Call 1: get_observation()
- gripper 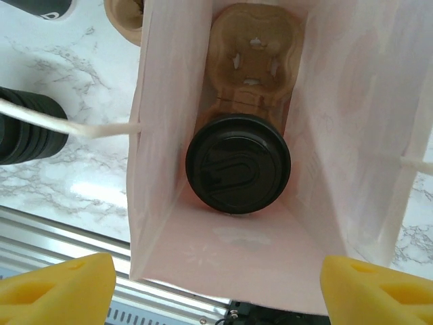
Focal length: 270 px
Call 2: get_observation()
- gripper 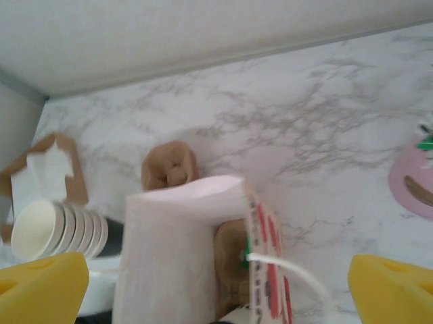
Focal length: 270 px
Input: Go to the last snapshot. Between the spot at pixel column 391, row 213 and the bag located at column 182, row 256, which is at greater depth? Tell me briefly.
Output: I think the spot at pixel column 391, row 213.
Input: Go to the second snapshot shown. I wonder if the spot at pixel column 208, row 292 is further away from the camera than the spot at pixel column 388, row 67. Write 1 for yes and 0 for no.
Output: 0
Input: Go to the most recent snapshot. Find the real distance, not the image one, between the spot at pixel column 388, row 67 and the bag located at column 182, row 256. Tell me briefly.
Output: My estimate is 47.0 cm.
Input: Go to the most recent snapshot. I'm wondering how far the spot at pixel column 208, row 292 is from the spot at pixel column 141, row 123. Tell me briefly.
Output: I'd say 42.0 cm.
